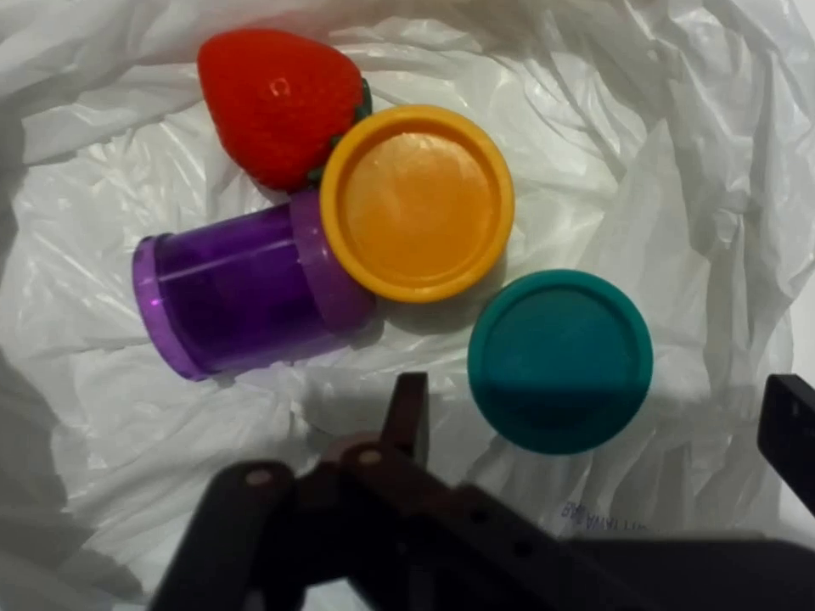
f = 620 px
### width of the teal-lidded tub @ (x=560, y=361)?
~52 mm

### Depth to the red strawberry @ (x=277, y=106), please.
~172 mm

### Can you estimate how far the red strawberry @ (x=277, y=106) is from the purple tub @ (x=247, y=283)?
~50 mm

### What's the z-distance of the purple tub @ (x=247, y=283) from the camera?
~178 mm

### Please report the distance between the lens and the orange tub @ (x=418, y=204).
~168 mm

